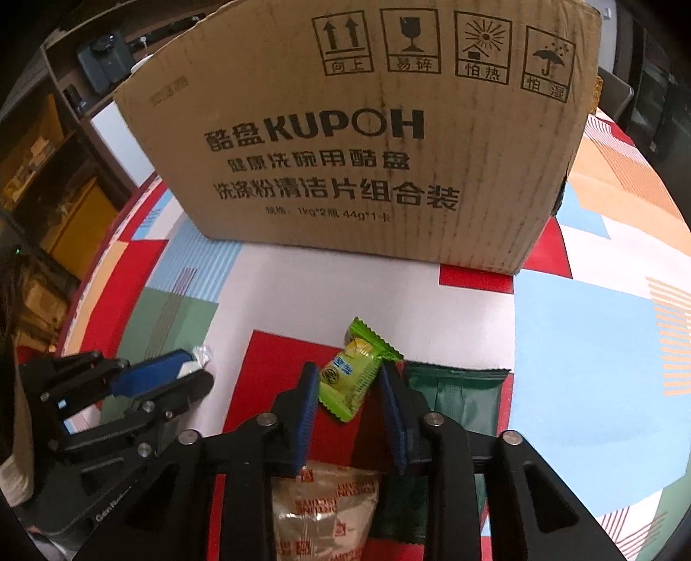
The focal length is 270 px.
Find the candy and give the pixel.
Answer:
(201,355)

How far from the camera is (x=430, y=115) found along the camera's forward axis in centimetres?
7.2

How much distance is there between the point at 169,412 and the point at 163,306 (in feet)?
0.368

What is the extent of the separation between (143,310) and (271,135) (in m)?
0.193

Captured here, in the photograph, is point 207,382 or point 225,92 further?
point 207,382

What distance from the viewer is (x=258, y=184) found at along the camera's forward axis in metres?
0.126

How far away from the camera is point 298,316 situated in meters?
0.155

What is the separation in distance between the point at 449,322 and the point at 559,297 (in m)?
0.078

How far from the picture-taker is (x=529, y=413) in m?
0.104

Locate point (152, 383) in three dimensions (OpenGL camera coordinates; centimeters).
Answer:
(-12.1, -5.3, -12.4)

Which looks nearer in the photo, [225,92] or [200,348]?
[225,92]

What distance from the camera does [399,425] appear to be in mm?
77

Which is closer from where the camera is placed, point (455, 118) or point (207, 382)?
point (455, 118)

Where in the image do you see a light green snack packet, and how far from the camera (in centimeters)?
(350,380), 11.7 centimeters

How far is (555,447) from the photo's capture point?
0.299 feet

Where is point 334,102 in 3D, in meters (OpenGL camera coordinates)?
(-0.005, 0.070, -0.077)

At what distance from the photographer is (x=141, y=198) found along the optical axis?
29.3 cm

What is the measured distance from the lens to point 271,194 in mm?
132

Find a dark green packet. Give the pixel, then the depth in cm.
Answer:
[458,401], 10.8 cm

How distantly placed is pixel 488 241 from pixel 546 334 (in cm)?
6.6
